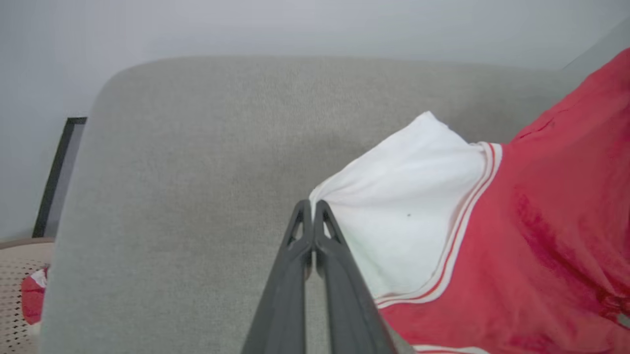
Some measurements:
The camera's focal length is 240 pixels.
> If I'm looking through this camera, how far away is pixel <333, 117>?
30.1 centimeters
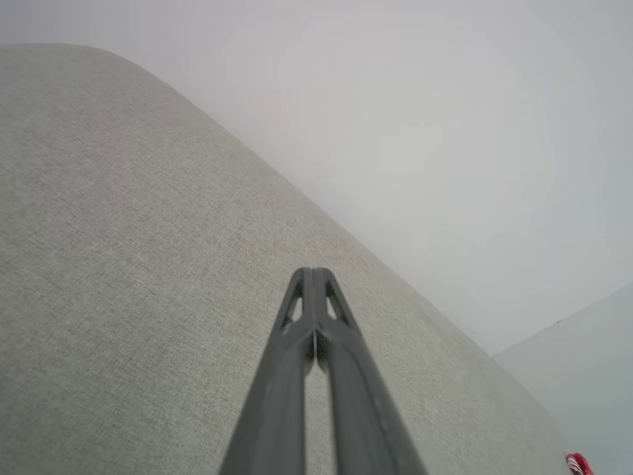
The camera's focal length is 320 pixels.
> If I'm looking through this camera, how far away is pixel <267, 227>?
31.4 centimeters
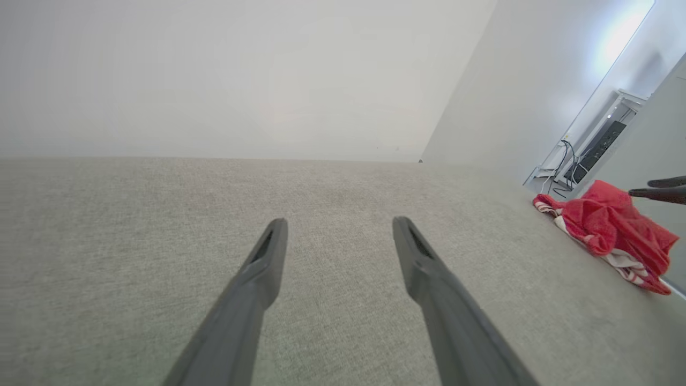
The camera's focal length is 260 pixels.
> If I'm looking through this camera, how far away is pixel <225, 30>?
35.9 centimeters
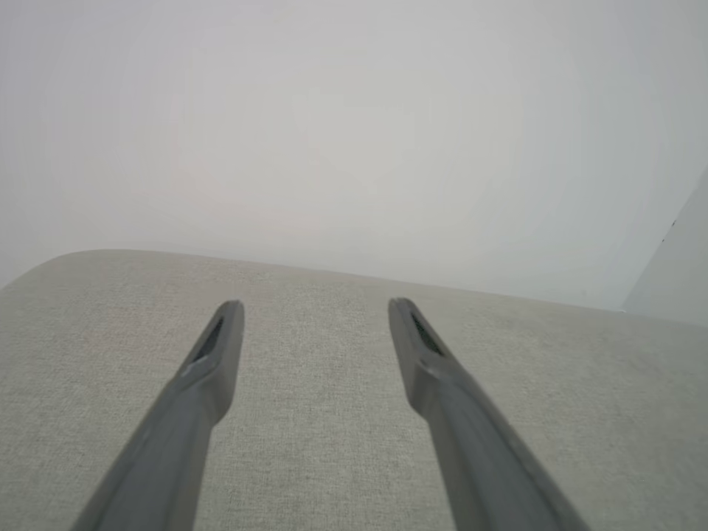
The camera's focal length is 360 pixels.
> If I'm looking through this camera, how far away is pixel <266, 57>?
48.3 centimeters
